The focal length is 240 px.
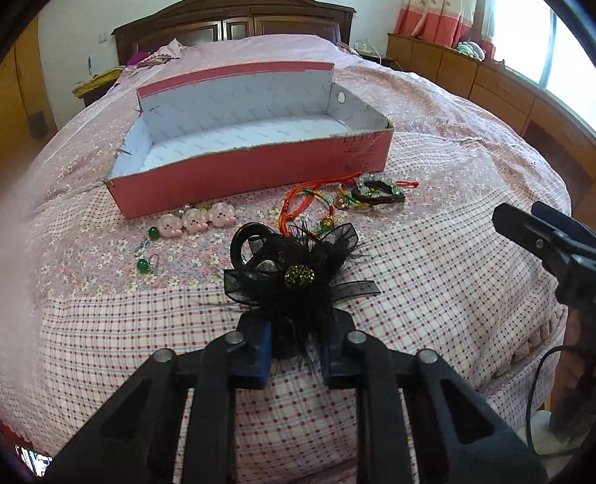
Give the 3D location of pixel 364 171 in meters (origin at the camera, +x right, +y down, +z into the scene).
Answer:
(0.068, -0.071, 0.226)

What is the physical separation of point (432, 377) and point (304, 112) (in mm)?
351

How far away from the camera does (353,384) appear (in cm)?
6.6

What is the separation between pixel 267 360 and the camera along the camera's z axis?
72 millimetres

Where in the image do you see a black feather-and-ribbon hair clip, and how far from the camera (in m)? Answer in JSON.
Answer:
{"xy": [294, 275], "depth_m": 0.107}

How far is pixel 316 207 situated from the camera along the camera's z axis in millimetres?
191

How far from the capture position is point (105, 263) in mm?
143

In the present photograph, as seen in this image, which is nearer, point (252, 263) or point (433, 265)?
point (252, 263)

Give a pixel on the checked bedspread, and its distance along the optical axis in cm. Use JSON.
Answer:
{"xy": [432, 297], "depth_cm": 13.7}

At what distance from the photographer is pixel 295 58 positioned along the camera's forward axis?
75.4 centimetres

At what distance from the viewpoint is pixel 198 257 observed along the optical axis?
0.519 ft

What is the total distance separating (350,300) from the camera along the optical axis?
0.136 metres

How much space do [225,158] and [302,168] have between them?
0.067 metres

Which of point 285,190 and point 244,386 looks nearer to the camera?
point 244,386

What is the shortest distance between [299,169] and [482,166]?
0.272m

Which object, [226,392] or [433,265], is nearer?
[226,392]

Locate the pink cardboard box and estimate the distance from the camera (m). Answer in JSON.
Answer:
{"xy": [237, 179], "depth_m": 0.185}

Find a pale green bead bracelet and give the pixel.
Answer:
(378, 187)

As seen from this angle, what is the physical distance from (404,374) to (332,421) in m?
0.059

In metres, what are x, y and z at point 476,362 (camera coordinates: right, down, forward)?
(0.119, 0.081, 0.106)

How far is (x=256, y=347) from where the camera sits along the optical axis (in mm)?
74
